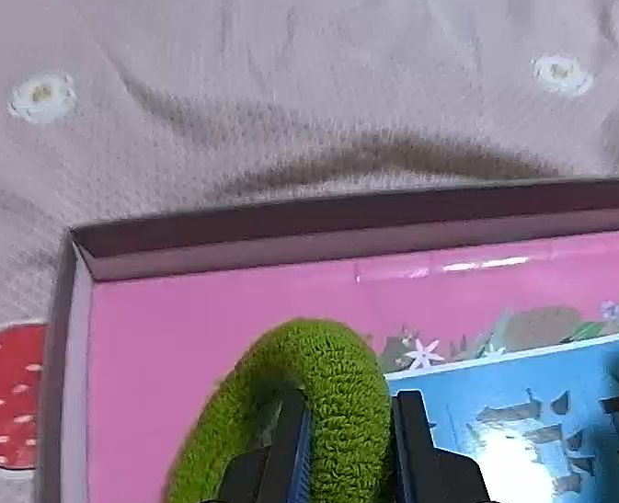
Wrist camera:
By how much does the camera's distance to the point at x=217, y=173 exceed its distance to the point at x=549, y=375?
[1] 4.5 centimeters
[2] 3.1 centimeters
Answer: [1] 4.5 centimeters
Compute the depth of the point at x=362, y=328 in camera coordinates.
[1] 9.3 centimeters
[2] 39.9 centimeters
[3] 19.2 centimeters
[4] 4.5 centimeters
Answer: [3] 19.2 centimeters
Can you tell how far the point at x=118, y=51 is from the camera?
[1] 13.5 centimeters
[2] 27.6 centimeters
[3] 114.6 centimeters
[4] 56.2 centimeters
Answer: [2] 27.6 centimeters
